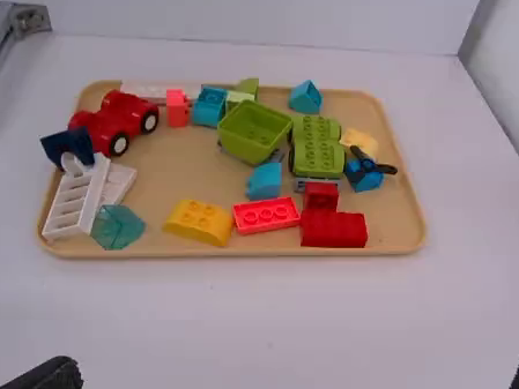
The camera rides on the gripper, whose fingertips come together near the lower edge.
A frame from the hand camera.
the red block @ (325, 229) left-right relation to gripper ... right
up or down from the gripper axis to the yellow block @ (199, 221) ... down
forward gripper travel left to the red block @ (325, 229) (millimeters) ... 320
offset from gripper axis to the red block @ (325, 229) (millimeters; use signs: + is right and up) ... 25, -133
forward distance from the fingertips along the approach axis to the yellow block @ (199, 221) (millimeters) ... 309
